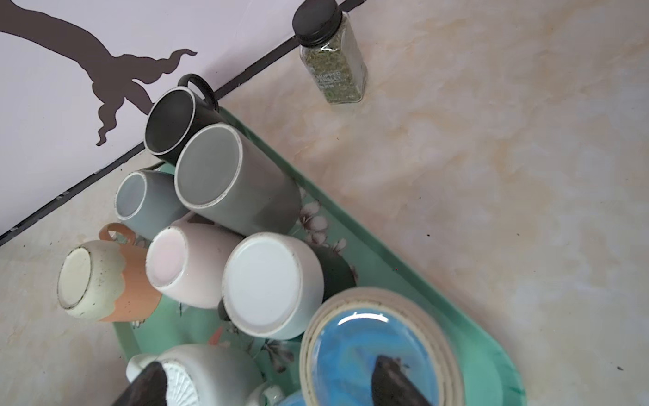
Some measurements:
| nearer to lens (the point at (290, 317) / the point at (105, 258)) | the point at (290, 317) |
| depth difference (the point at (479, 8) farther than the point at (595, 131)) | 5.9 centimeters |
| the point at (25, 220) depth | 59.1 centimeters |
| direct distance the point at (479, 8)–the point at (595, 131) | 14.9 centimeters |
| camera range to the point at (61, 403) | 39.5 centimeters |
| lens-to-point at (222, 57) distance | 43.8 centimeters |
